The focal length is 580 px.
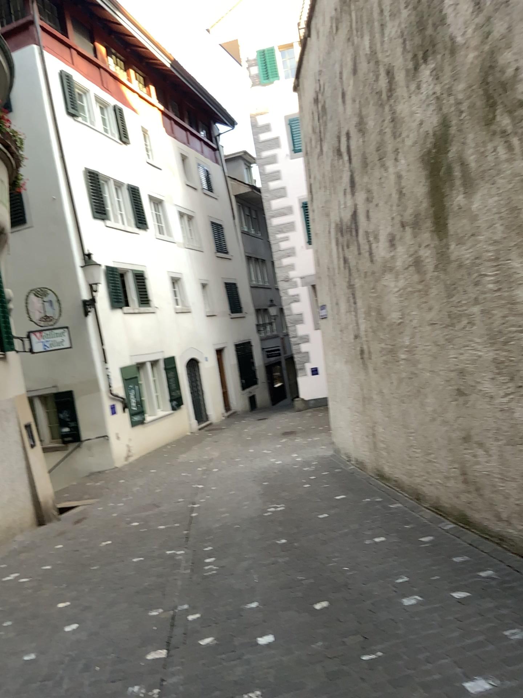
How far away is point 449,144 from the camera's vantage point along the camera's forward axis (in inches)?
148

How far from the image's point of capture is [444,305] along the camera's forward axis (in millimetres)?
4234

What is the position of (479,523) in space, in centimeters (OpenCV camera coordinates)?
(153, 127, 404)

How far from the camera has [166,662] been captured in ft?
10.6

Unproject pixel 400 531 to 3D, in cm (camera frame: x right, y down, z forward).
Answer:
(115, 156, 477)

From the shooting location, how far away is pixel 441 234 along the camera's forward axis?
410 centimetres

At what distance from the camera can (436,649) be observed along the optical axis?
272 centimetres

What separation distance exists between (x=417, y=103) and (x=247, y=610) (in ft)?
12.4

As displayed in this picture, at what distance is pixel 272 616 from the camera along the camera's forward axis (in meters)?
3.56

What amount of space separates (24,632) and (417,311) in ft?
12.5

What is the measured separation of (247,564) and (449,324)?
8.16 feet

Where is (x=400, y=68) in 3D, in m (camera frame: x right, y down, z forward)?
(1.12, -2.19, 4.64)

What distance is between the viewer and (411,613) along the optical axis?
10.4 feet

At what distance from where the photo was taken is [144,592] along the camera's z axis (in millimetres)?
4555

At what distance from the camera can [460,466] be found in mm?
4262

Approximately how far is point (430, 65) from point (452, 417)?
2.49 m
